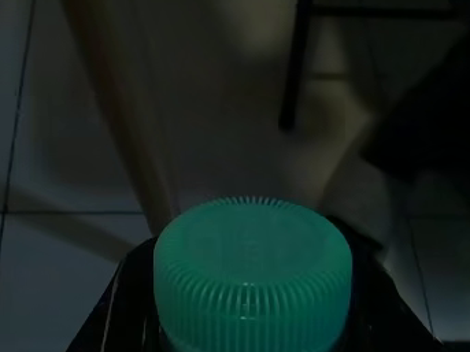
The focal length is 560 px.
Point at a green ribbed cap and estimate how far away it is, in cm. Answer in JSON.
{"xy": [254, 285], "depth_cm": 6.4}
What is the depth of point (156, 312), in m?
0.073
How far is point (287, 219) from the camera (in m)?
0.079
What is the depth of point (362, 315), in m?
0.069
